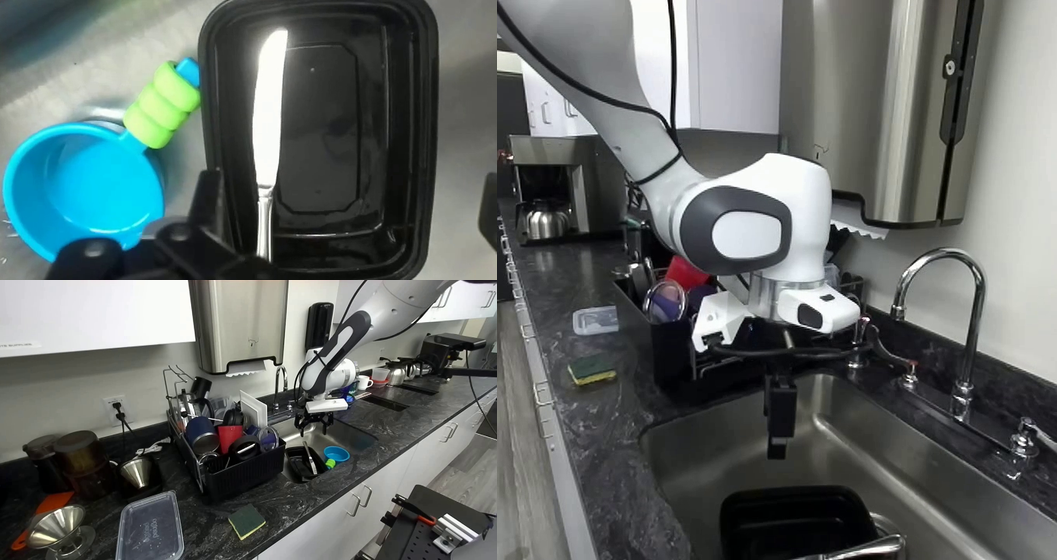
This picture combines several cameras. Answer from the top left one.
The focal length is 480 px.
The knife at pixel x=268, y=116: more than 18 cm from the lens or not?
yep
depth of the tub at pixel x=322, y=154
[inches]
Around 14.3 in.
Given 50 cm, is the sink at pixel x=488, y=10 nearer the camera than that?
yep
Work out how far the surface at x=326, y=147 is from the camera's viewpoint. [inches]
Maybe 14.2 in.
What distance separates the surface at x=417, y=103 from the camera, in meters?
Looks like 0.318 m.
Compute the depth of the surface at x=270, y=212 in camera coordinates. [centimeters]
Depth: 37.0 cm.
